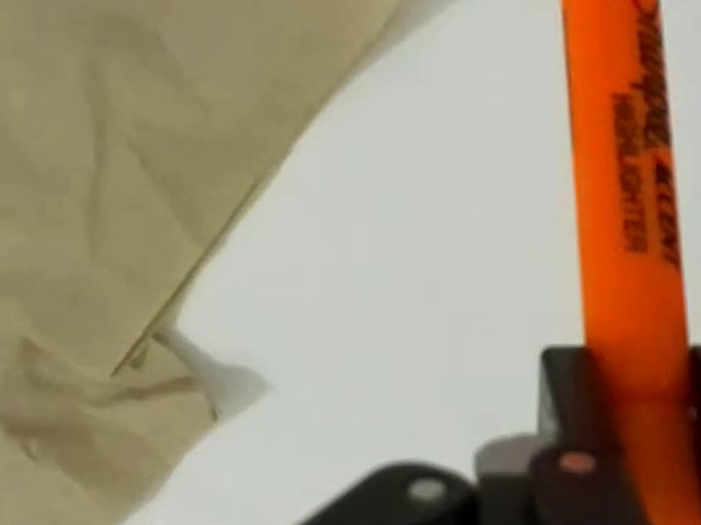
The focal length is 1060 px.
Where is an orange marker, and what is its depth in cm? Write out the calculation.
Pixel: (626, 210)
Edge pixels: (579, 243), (678, 234)
Span in the image = √((678 − 579)² + (243 − 234)²) = 99 px
Real span ≈ 1.5 cm
Depth = focal length × real span ÷ span in the image = 1060 × 1.5 ÷ 99 = 16.1 cm
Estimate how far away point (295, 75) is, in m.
0.284
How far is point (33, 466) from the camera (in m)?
0.339
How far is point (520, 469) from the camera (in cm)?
13.5
